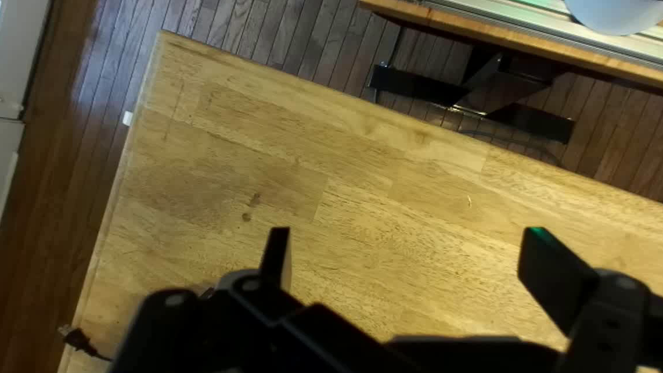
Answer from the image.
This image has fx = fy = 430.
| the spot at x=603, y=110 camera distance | 53.0 inches |
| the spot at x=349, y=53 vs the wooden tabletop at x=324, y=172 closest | the wooden tabletop at x=324, y=172 |
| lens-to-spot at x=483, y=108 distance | 50.3 inches |
